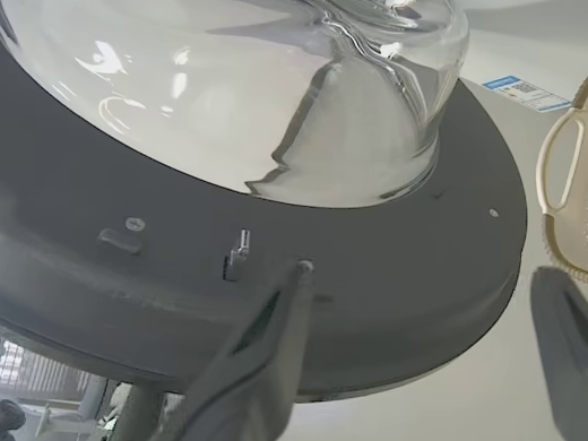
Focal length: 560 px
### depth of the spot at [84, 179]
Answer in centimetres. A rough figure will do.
19

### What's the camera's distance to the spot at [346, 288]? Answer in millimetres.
216

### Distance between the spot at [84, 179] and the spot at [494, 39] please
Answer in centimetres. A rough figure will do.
48

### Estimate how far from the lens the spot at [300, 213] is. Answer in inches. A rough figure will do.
9

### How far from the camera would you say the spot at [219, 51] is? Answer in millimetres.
227

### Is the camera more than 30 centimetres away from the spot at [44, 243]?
no

